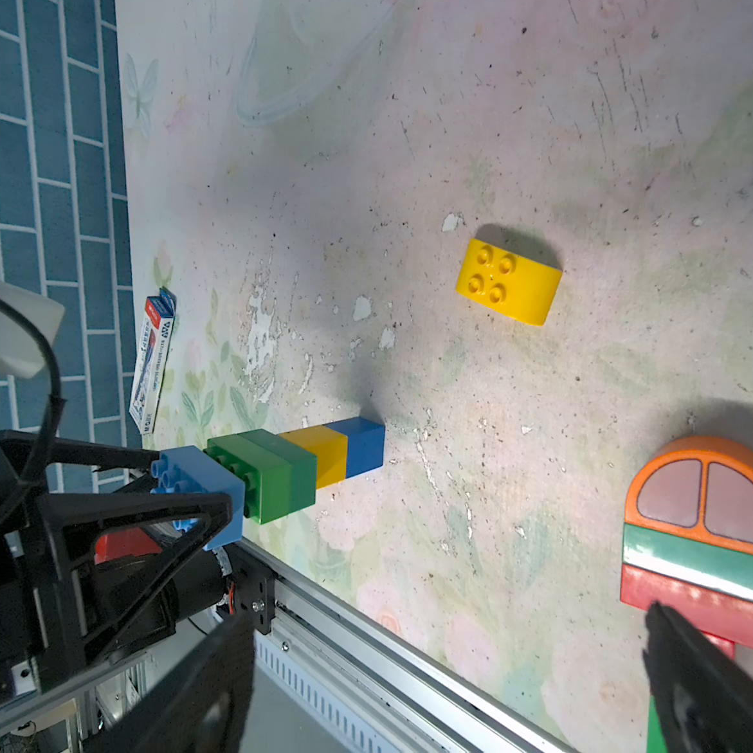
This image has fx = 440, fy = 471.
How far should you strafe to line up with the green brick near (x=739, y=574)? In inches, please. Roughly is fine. That's 5 in right.
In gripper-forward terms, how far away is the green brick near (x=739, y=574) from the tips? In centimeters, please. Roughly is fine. 6 cm forward.
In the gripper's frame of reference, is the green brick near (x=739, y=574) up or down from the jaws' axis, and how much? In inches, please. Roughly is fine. It's 2 in down.
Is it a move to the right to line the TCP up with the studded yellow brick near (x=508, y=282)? yes
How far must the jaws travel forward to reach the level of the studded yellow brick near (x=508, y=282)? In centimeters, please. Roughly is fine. Roughly 18 cm.
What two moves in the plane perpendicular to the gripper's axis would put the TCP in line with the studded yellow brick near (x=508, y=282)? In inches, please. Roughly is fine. It's 1 in right and 1 in up.
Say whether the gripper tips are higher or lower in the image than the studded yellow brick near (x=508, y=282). In the image, the gripper tips appear lower than the studded yellow brick near (x=508, y=282).
